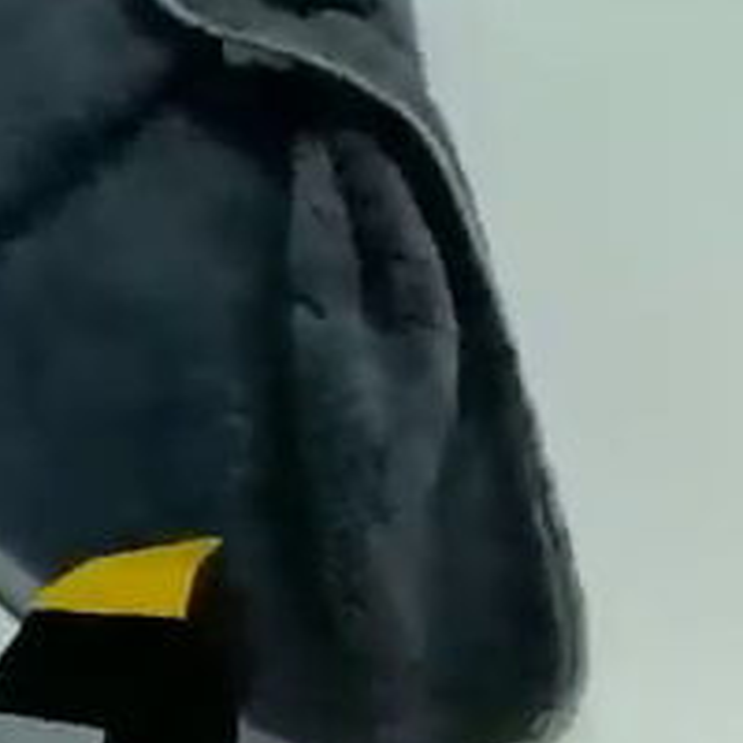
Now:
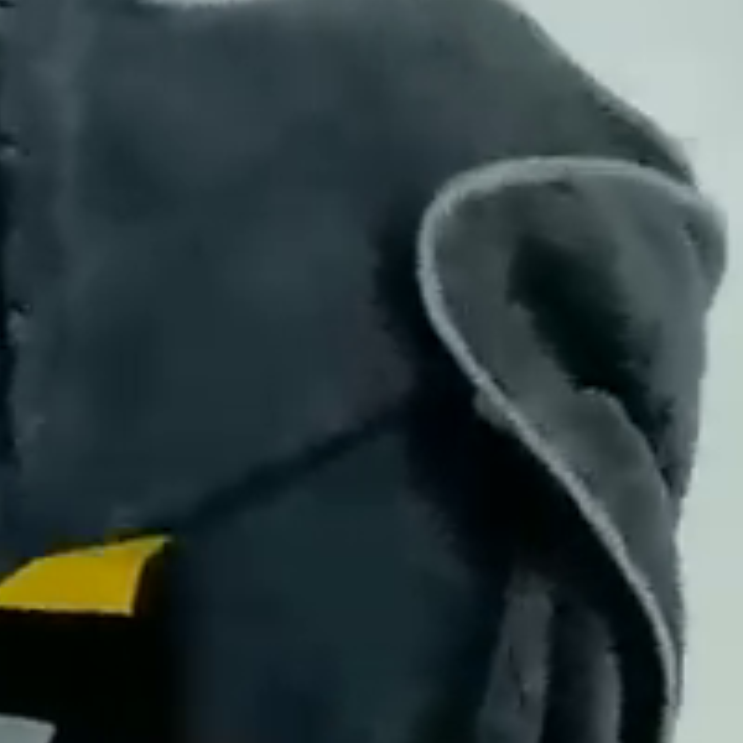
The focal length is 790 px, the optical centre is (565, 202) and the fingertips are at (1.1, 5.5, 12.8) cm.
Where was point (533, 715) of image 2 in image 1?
[338, 230]
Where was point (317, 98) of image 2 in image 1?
out of view
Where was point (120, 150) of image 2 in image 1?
out of view
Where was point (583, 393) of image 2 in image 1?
[308, 17]
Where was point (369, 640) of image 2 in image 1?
[197, 246]
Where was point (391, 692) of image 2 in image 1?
[224, 270]
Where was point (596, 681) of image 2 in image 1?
[392, 198]
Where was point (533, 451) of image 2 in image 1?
[278, 54]
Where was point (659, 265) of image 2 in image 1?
out of view
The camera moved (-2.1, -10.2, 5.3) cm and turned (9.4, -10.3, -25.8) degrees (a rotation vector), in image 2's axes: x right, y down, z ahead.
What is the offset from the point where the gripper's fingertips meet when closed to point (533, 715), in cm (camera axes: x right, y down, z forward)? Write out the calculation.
Same point in image 1: (338, 230)
Lens distortion: too large to triangulate
Depth by eye ≈ 16.1 cm
Right of the camera ≈ -0.8 cm
Down from the camera ≈ 12.3 cm
Offset = (right, down, depth) − fingertips = (-0.8, 12.3, 16.1) − (1.1, 5.5, 12.8) = (-1.9, 6.8, 3.3) cm
Would the fingertips close on that exact spot? no
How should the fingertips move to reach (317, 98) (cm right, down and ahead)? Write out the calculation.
Same point in image 1: out of view, so can't triangulate
Depth by eye ≈ 28.3 cm
Right of the camera ≈ -9.3 cm
Down from the camera ≈ -3.9 cm
Offset = (right, down, depth) − fingertips = (-9.3, -3.9, 28.3) − (1.1, 5.5, 12.8) = (-10.4, -9.4, 15.5) cm
Would the fingertips close on that exact spot? no
